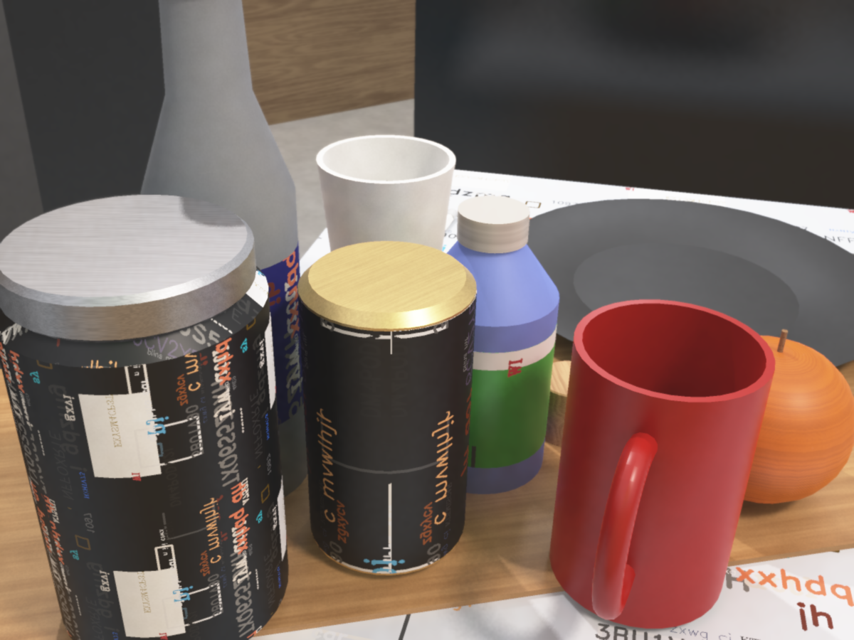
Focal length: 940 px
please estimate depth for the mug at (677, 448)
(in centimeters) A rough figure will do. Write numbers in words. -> Thirty-two centimetres
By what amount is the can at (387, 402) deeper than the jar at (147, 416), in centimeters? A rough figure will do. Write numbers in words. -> Six centimetres
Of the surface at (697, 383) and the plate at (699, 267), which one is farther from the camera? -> The plate at (699, 267)
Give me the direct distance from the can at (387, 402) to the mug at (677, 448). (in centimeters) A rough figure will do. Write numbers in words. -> Ten centimetres
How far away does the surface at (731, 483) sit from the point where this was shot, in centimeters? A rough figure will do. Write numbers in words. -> Thirty-three centimetres
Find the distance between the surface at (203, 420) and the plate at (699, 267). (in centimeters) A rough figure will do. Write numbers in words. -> Forty-two centimetres
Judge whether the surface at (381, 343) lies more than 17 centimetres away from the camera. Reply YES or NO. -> YES
